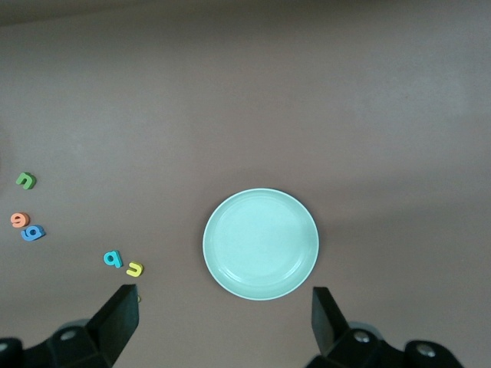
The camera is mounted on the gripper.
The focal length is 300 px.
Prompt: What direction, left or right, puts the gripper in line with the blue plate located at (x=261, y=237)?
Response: right

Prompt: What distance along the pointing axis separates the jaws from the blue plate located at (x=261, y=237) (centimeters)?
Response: around 35.8 centimeters

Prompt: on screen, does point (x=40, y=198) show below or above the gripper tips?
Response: above

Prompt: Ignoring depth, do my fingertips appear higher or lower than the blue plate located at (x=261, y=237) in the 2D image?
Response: lower

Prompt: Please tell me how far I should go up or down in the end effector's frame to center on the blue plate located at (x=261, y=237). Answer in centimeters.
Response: down: 7.5 centimeters

